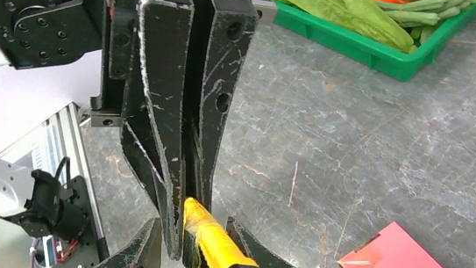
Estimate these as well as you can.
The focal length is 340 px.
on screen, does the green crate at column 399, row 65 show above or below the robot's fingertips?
Above

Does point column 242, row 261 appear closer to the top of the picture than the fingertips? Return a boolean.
False

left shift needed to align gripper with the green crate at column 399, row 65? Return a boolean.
False

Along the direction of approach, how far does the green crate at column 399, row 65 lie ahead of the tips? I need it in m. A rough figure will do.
0.31

